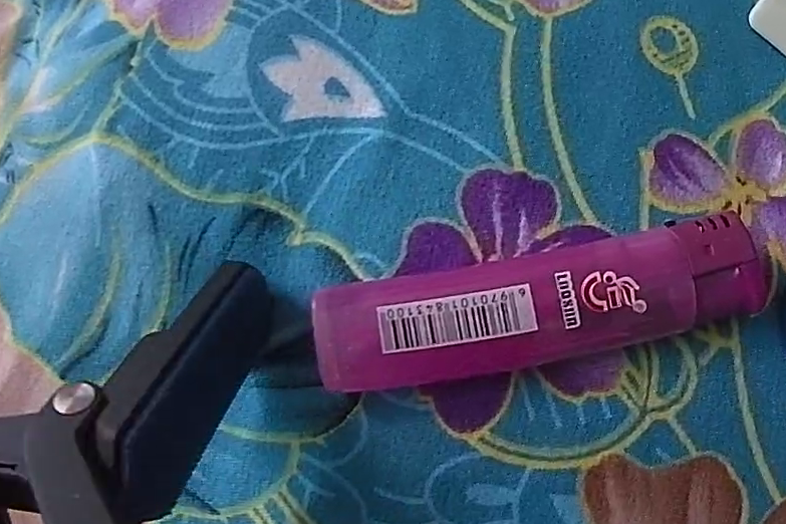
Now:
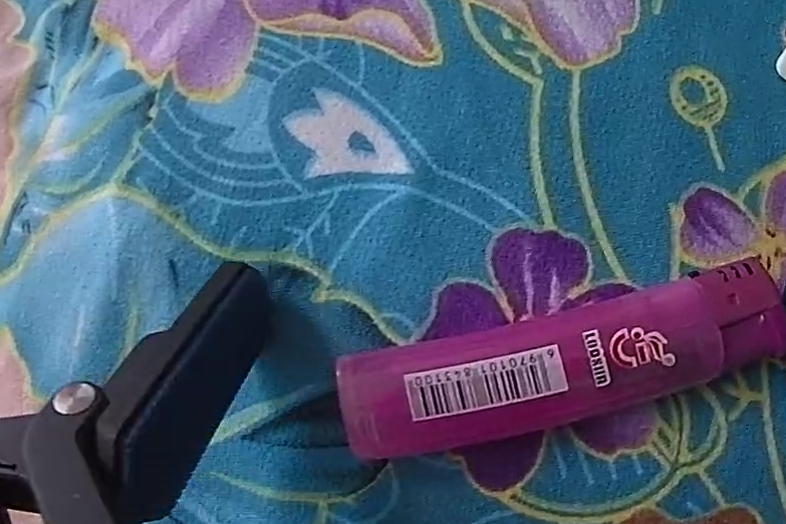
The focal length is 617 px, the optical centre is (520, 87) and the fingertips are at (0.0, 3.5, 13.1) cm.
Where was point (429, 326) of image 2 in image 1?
[400, 266]
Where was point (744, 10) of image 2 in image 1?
out of view
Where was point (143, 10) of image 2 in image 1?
out of view
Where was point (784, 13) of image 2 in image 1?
out of view
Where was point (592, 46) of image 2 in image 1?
out of view
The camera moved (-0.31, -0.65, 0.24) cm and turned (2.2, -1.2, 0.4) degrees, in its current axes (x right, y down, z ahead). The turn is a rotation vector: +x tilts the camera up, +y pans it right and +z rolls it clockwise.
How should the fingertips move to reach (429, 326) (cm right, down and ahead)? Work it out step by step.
In image 1: (400, 266)
Lens distortion: too large to triangulate
Estimated depth ≈ 10.7 cm
Right of the camera ≈ -1.7 cm
Down from the camera ≈ 4.4 cm
From the fingertips = (right, down, depth) − fingertips = (-1.7, 4.4, 10.7) − (0.0, 3.5, 13.1) = (-1.7, 0.9, -2.4) cm
If I closed now, would that point be between the fingertips? yes
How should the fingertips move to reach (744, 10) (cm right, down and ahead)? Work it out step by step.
In image 1: out of view, so can't triangulate
Estimated depth ≈ 14.4 cm
Right of the camera ≈ 5.5 cm
Down from the camera ≈ -1.9 cm
From the fingertips = (right, down, depth) − fingertips = (5.5, -1.9, 14.4) − (0.0, 3.5, 13.1) = (5.5, -5.4, 1.3) cm
If I closed now, would that point be between the fingertips? no
